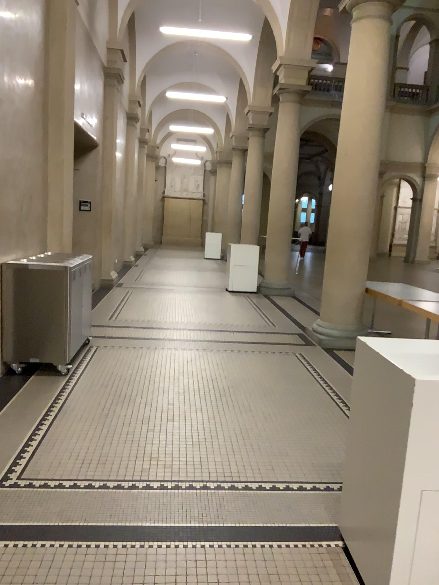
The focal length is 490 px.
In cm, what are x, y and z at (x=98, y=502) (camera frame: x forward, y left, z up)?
(252, 63, -109)

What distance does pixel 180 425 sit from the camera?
3.53 metres

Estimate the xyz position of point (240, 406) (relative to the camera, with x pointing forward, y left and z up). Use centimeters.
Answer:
(394, -16, -93)

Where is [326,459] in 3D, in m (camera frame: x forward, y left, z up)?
(3.16, -0.68, -1.08)

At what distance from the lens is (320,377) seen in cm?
479

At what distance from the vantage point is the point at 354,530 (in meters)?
2.16

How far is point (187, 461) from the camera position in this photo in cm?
301

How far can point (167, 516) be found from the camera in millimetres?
2441

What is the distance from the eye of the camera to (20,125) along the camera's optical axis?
4480 mm

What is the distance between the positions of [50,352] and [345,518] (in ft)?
9.96

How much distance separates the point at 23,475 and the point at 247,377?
7.73 feet

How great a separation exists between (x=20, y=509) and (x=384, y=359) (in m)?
1.90

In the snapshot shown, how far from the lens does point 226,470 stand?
2932 mm

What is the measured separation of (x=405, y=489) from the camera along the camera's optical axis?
175cm

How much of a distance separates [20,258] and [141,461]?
2.60 metres

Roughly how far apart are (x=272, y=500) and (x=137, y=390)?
6.00 ft

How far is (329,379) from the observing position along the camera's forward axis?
15.5ft

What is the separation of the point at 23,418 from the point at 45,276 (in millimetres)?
1297
